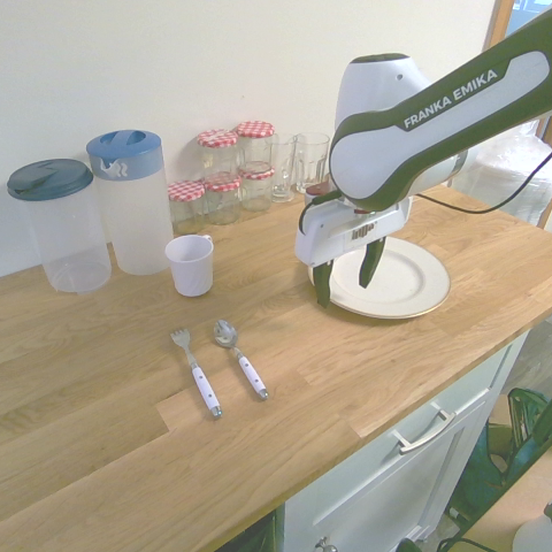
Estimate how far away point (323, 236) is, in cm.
59.4
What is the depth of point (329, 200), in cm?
58.5
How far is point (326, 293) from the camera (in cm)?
67.4
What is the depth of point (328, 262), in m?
0.64
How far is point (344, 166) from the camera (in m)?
0.45
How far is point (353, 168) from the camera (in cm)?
43.9
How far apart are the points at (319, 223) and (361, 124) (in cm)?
16.9
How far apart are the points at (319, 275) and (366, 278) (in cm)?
10.6
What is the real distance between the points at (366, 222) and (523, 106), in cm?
30.9
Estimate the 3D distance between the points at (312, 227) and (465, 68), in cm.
26.4
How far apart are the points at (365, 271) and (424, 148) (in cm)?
35.0
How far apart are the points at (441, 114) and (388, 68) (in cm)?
15.2
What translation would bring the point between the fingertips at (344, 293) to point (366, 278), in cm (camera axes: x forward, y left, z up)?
0.5, -3.6, 2.4
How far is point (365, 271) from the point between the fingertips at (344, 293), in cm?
4.8
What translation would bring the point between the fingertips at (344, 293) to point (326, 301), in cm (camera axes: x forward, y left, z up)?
-3.7, 3.5, -1.1
